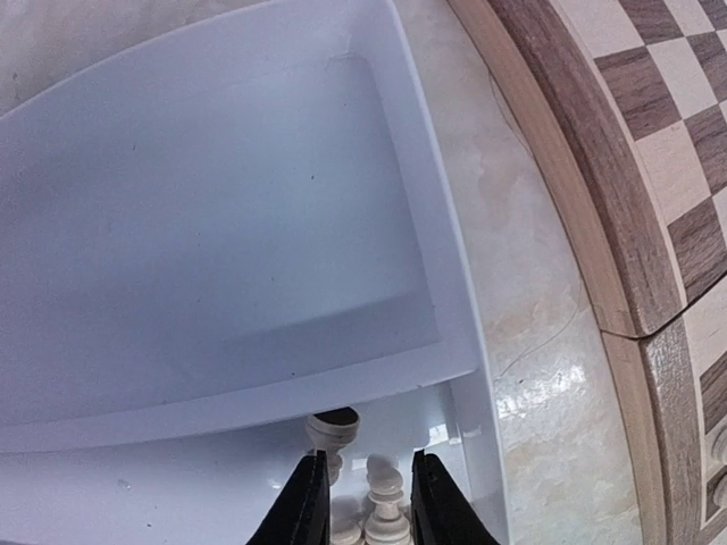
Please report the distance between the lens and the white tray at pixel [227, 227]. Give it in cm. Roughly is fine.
I'd estimate 12 cm.
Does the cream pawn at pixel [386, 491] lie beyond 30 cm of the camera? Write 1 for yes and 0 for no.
0
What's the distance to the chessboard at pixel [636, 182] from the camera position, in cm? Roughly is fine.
Its depth is about 10 cm.
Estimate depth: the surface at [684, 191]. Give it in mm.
105 mm from the camera.
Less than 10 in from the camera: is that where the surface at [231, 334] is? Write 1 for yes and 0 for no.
1
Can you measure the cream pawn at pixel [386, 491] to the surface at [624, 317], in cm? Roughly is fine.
Close to 10 cm.
